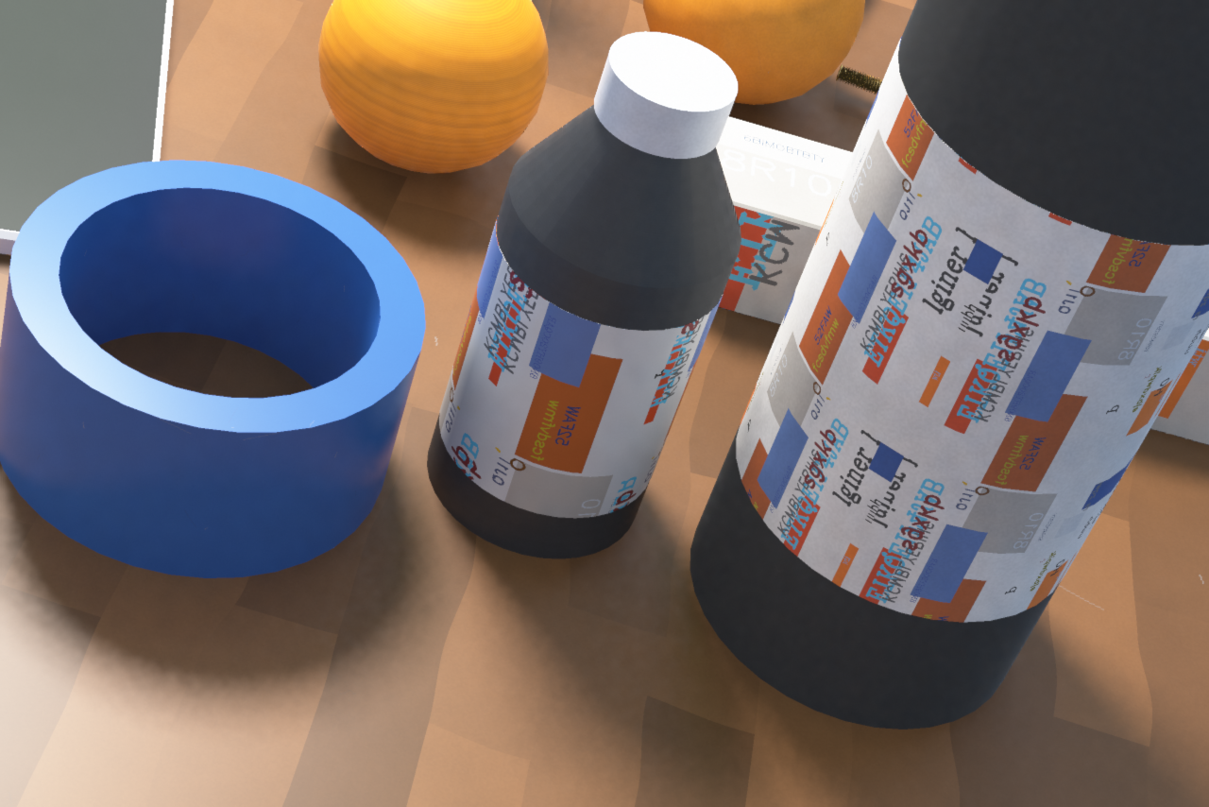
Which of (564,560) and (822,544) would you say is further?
(564,560)

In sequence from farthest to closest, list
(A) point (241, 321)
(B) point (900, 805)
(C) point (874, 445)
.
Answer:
(A) point (241, 321), (B) point (900, 805), (C) point (874, 445)

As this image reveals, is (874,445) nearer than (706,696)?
Yes

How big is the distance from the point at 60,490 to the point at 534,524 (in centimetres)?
11.4

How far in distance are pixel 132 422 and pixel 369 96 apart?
16.7 cm

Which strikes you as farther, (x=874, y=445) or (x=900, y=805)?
(x=900, y=805)

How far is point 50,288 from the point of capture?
0.515 metres

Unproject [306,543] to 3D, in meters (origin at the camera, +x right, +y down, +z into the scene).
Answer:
(-0.071, 0.033, 0.535)

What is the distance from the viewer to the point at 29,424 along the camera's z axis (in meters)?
0.516

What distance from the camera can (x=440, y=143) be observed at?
0.638m

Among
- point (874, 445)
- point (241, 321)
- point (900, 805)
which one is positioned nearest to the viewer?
point (874, 445)

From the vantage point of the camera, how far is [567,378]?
523mm

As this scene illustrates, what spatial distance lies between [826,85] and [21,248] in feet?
1.088

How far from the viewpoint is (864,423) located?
499 millimetres

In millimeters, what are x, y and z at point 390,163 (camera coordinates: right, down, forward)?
(-63, -70, 656)

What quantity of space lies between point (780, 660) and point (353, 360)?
0.427 ft

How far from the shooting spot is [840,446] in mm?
506

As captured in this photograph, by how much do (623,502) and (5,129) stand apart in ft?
0.674

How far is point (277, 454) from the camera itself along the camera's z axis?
1.658ft

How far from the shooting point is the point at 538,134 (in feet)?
2.294

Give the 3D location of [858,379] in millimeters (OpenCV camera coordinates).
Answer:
(56, -5, 496)

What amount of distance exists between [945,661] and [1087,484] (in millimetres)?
60

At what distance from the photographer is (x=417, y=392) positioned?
0.595m
